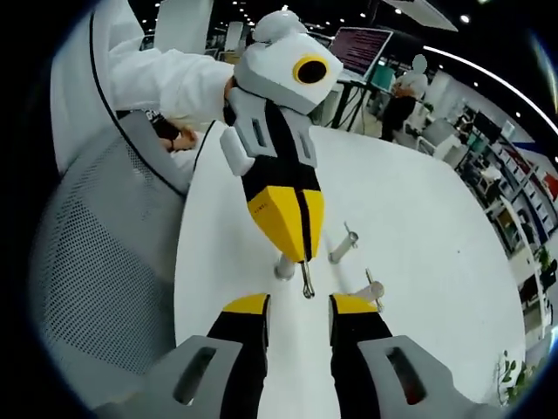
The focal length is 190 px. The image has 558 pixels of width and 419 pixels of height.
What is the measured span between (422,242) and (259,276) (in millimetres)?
329

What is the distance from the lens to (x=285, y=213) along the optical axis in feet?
0.337

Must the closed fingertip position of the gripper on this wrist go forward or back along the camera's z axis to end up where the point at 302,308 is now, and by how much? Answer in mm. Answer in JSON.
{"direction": "forward", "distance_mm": 78}

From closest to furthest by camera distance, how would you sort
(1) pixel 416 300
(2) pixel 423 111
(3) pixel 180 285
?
(3) pixel 180 285 < (1) pixel 416 300 < (2) pixel 423 111

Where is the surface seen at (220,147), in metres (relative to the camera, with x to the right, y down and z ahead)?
(-0.157, -0.145, 0.368)

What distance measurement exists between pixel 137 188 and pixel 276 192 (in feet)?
0.707

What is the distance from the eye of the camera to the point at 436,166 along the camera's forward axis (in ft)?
2.123

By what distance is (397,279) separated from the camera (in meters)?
0.250

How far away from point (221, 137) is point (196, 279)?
173mm

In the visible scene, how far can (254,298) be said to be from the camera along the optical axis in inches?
3.74

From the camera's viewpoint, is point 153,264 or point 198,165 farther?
point 198,165

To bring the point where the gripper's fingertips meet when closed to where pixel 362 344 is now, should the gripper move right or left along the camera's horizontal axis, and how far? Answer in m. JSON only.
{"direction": "right", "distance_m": 0.023}

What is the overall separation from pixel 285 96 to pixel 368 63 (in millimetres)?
551

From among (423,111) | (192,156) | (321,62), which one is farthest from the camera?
(423,111)

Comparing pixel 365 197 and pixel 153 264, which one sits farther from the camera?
pixel 365 197

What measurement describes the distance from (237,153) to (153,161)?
0.207 metres

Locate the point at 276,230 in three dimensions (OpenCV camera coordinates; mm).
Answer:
(-8, 10, 105)

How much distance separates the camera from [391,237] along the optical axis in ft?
1.001

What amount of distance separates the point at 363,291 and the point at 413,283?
0.149m

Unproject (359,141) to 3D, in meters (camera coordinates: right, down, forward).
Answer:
(0.218, -0.231, 0.535)

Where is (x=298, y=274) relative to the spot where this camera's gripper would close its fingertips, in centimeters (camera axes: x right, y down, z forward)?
(0.5, 1.6, 10.6)

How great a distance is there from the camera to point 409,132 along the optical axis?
183.9 cm

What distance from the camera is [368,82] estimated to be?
1288 millimetres

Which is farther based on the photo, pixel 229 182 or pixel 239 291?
pixel 229 182

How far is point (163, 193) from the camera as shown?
0.773 ft

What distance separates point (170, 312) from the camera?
0.633 feet

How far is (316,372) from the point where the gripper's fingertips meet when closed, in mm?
124
